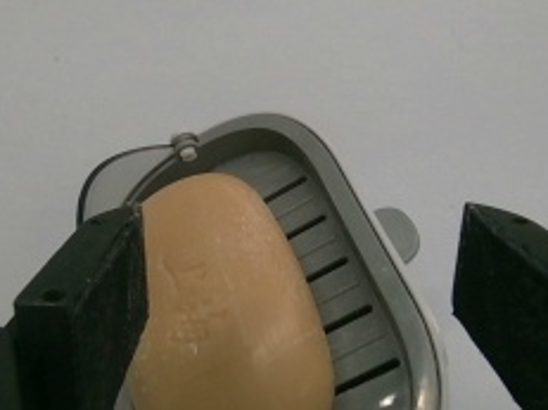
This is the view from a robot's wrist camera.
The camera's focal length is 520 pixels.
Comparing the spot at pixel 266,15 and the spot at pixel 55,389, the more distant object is the spot at pixel 266,15.
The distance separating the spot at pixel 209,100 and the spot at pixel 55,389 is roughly 21.1 cm.
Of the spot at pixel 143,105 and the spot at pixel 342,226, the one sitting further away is the spot at pixel 143,105.
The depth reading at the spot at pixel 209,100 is 26.1 cm.
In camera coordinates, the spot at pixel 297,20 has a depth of 30.6 cm.
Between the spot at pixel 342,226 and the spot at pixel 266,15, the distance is 18.6 cm.
